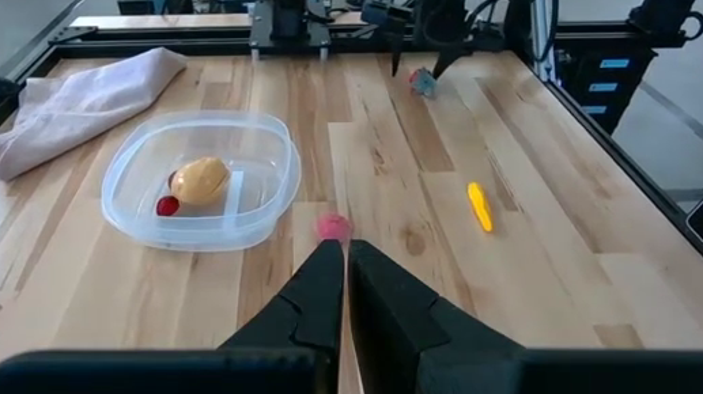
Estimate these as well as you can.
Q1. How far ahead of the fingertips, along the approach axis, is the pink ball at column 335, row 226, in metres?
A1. Close to 0.275 m.

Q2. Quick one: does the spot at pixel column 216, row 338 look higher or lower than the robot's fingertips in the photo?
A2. In the photo, the spot at pixel column 216, row 338 appears lower than the robot's fingertips.

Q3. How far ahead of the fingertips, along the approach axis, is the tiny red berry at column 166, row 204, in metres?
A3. Close to 0.291 m.

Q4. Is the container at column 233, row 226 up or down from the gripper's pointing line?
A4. For pointing at the container at column 233, row 226, the required vertical shift in gripper coordinates is down.

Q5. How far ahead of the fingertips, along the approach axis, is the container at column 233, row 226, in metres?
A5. Close to 0.254 m.

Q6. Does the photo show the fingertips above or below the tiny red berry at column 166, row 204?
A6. The fingertips appear below the tiny red berry at column 166, row 204 in the photo.

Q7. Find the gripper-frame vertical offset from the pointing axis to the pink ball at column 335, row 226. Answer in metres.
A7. In gripper coordinates, the vertical correction needed to align with the pink ball at column 335, row 226 is 0.118 m down.

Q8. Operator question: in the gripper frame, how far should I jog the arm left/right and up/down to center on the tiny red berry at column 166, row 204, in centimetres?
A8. To center the tiny red berry at column 166, row 204 on the tool axis, the gripper moves 15.0 cm to the left and 10.4 cm down.

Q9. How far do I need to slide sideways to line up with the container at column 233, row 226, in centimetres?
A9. Best guess: 8.0 cm to the left.

